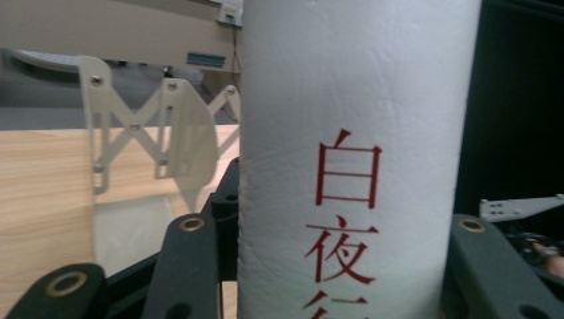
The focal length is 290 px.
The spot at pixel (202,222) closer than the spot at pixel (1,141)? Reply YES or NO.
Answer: YES
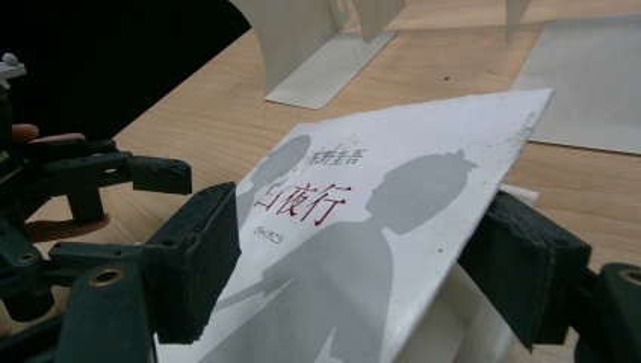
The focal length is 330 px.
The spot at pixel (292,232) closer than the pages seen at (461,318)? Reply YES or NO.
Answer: YES
